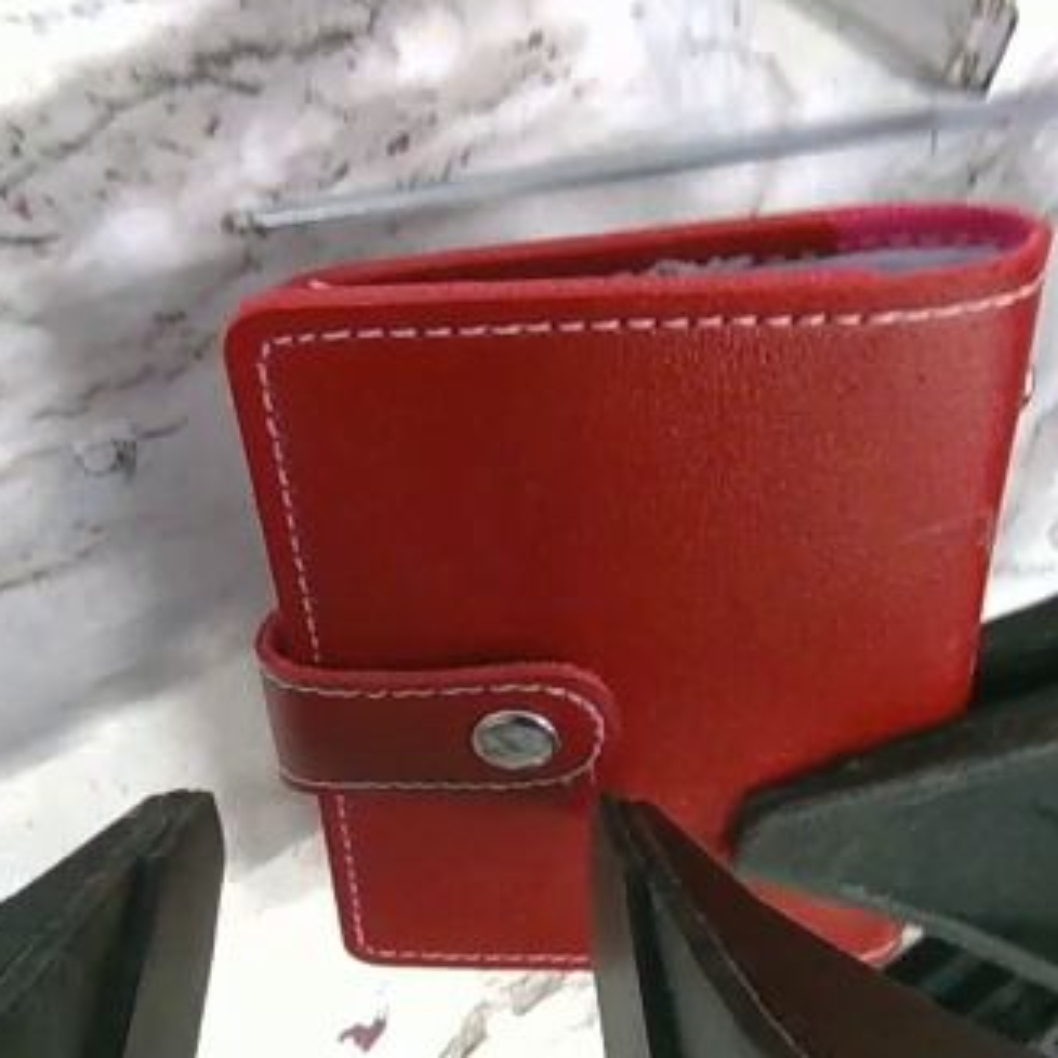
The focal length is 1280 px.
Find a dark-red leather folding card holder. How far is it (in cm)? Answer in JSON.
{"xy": [644, 602], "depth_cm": 13.5}
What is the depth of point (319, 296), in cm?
11.7
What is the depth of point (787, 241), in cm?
12.2
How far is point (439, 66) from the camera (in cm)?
14.9
